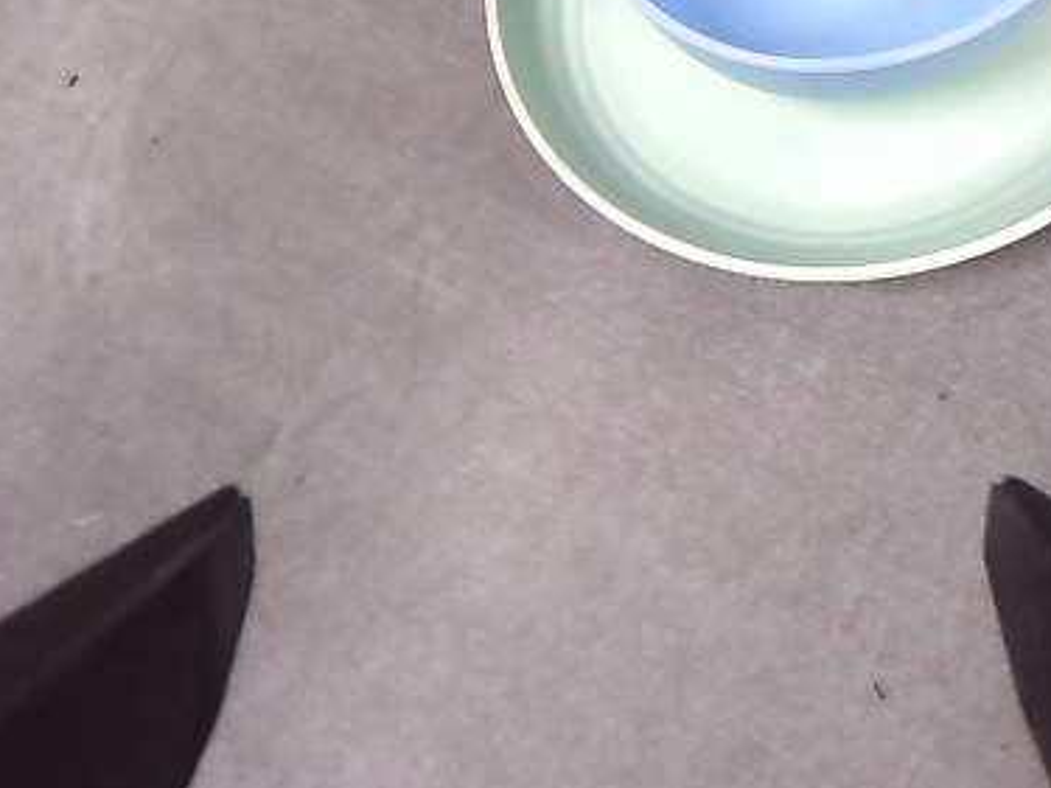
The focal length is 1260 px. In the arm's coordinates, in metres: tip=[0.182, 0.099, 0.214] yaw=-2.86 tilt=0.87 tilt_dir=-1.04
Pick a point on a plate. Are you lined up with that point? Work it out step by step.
Plate: at (912, 169)
Spot straight below the gripper: (859, 717)
Gap right in the picture ≈ 0.027 m
Gap up in the picture ≈ 0.132 m
Picture right, in the arm's axes = (cos(yaw), sin(yaw)) = (cos(-2.86), sin(-2.86)) = (-0.961, -0.278)
Picture up, in the arm's axes = (-sin(yaw), cos(yaw)) = (0.278, -0.961)
Move = gap right · picture right + gap up · picture up = 0.027 · (-0.961, -0.278) + 0.132 · (0.278, -0.961) = (0.011, -0.134) m
Target = tip + move = (0.182, 0.099) + (0.011, -0.134) = (0.193, -0.035) m
Length of the move = √(0.011² + (-0.134)²) = 0.134 m
Lined up (within 0.02 m)? 0.134 ≥ 0.02, so no
